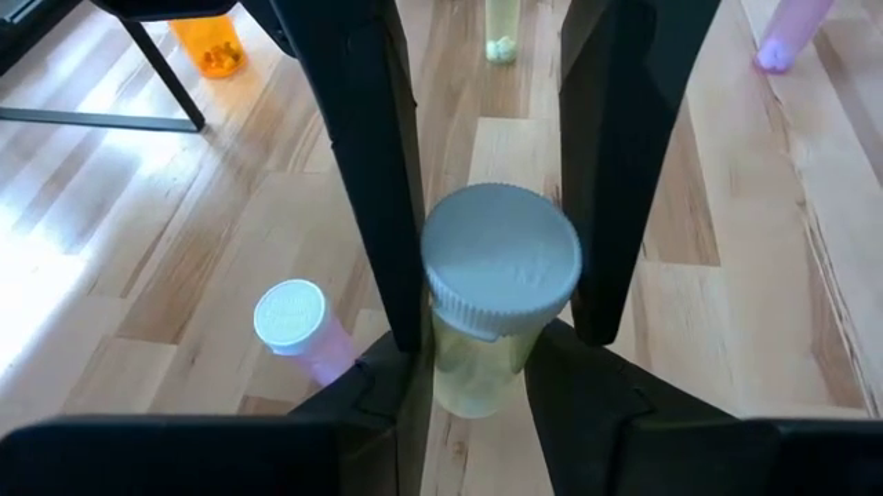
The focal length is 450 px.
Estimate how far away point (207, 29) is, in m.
0.317
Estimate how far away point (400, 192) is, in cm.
7.0
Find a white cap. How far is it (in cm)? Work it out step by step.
Location: (500, 281)
Edge pixels: (427, 275), (579, 243)
Size in pixels = √((579 − 427)² + (275 − 243)²) = 155 px
Real size ≈ 2.5 cm
Distance = focal length × real size / size in pixels = 450 × 2.5 / 155 = 7.3 cm
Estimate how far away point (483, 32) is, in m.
0.342
